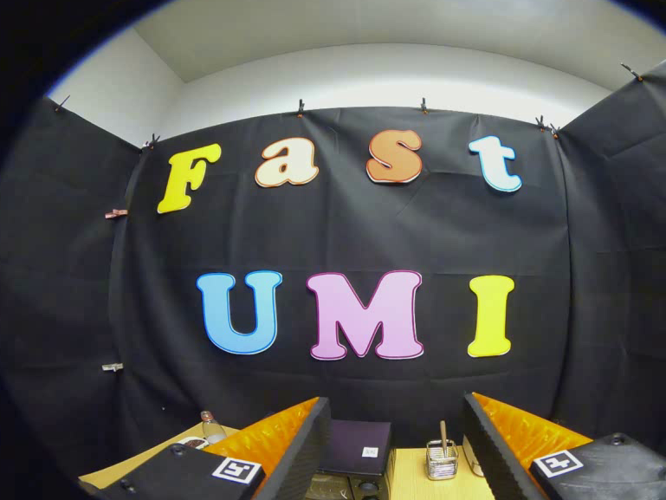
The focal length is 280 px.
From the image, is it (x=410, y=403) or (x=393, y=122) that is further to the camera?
(x=393, y=122)

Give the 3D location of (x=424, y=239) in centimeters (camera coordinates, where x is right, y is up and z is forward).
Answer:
(29.5, 4.2, 87.1)

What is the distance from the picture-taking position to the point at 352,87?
1.080m

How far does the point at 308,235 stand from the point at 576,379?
3.781 feet

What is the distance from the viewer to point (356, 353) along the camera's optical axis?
846 mm

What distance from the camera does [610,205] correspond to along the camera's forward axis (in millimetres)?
567

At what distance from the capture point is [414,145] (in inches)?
36.82

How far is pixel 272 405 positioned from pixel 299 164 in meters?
1.019

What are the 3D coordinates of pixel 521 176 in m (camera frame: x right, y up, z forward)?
(0.693, 0.349, 0.852)

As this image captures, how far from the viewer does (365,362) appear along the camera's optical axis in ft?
2.740

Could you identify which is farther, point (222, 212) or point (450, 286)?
point (222, 212)

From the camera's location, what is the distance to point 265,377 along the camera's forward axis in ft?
2.908

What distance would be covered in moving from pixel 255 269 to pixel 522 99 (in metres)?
1.488

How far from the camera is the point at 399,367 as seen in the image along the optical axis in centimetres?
81.0

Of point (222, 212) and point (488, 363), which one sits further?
point (222, 212)

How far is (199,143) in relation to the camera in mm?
1136

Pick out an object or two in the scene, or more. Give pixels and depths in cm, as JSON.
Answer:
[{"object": "toaster oven", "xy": [354, 471], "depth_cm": 36.4}]

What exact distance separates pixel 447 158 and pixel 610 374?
3.555 ft
